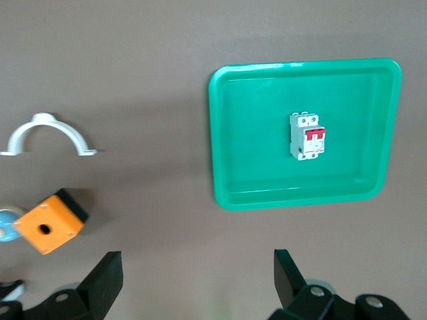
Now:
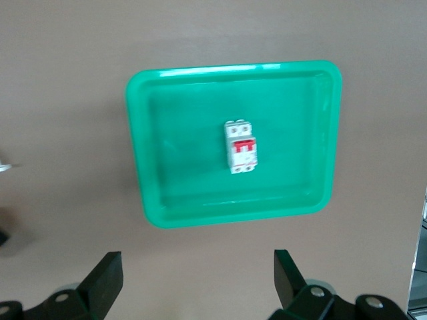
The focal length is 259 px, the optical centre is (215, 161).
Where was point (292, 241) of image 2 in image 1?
[342, 226]
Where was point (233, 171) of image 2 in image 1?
[299, 158]
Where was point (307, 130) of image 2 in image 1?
[364, 122]
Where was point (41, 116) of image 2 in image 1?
[128, 105]
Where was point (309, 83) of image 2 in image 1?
[369, 78]
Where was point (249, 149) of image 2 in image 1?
[319, 137]
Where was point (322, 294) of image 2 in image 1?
on the gripper
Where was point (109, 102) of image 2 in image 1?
[189, 94]
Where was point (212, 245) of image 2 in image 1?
[269, 228]
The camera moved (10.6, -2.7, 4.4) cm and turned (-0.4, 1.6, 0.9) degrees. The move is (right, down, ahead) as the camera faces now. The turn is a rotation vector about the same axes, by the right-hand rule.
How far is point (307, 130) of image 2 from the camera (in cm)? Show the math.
Same point in image 1: (364, 122)
Lens distortion: small
Without the rotation = (364, 122) rotated by (0.4, -1.6, -0.9) degrees = (354, 119)
Parallax in x = 354 - 307 = 47 px
Pixels from centre = 354 - 215 = 139 px
Depth = (focal length * move right - pixels from centre * move ahead) / parallax = (259 * 10.6 - 139 * 4.4) / 47 = (2745.4 - 611.6) / 47 = 2133.8 / 47 = 45.4 cm
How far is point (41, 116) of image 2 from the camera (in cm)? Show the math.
Same point in image 1: (128, 105)
Lens distortion: small
Without the rotation = (128, 105) rotated by (0.4, -1.6, -0.9) degrees = (119, 104)
Parallax in x = 119 - 41 = 78 px
Pixels from centre = 119 - 215 = -96 px
Depth = (focal length * move right - pixels from centre * move ahead) / parallax = (259 * 10.6 - (-96) * 4.4) / 78 = (2745.4 - (-422.4)) / 78 = 3167.8 / 78 = 40.6 cm
